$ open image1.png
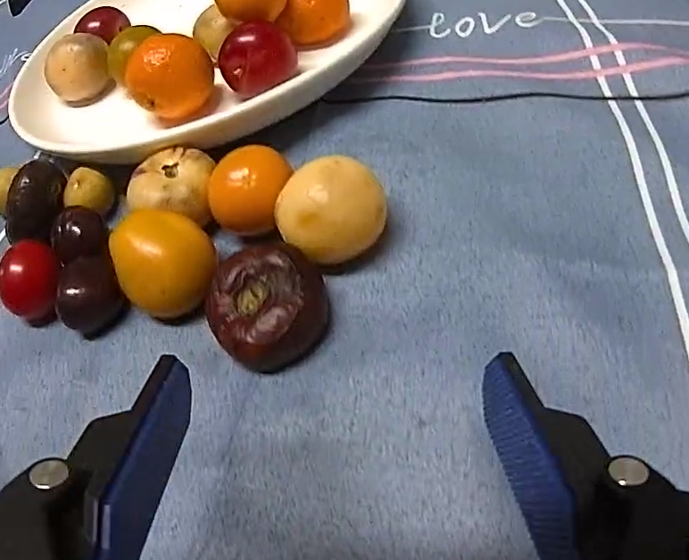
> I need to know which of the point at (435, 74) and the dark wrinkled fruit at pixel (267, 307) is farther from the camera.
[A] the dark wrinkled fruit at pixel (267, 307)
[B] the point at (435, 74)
B
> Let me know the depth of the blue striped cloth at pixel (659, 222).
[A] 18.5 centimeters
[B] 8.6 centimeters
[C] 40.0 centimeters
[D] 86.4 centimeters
A
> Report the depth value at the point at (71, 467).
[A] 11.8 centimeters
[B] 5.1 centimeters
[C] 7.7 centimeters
C
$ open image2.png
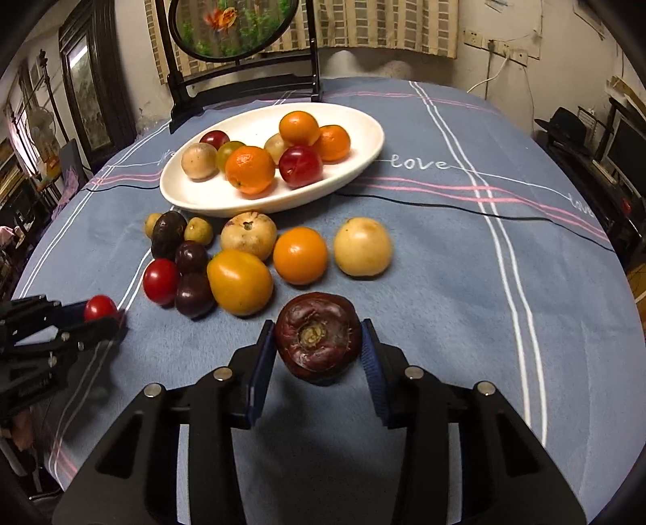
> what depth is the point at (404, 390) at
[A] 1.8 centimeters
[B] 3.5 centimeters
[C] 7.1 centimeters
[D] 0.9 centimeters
C
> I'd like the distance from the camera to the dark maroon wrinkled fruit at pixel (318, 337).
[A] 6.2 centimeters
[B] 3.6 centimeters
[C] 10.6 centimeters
C
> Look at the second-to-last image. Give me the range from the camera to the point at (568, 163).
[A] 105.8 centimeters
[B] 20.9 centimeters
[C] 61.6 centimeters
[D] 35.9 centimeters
B
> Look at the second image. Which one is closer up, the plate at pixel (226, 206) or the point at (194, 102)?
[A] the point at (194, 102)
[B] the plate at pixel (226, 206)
B
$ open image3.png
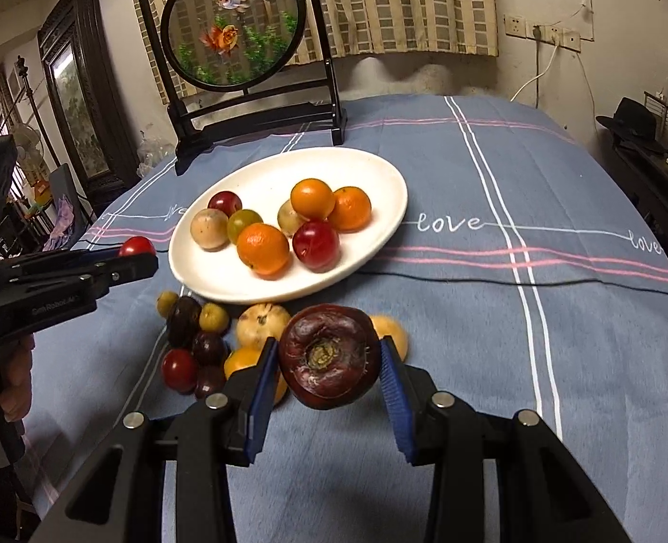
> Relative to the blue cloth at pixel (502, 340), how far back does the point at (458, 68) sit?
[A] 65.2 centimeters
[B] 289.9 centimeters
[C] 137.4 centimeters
A
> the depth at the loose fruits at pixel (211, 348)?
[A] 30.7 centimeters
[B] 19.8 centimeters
B
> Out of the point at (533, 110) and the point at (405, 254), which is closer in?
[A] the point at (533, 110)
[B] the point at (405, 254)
B
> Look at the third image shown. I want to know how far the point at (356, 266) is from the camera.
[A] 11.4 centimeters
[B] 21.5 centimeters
B
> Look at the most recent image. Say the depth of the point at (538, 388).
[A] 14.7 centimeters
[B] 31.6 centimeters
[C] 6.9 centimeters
A
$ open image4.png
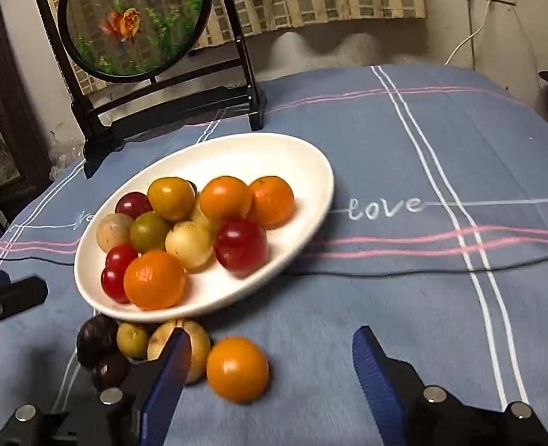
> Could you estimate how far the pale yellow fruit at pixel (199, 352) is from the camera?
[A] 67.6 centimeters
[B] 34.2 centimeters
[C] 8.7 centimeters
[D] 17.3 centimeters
D
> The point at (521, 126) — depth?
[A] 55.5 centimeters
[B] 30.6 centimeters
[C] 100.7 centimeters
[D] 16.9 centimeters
B
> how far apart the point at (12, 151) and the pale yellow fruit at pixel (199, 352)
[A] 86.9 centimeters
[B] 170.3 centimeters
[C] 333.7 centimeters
B
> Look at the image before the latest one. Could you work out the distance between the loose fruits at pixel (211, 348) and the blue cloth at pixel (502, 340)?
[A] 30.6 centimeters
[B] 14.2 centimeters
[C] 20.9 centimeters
C
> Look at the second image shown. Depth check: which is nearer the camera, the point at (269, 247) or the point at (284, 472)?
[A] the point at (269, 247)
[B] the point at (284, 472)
B
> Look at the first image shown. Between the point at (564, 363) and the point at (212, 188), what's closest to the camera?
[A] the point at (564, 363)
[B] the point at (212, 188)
A
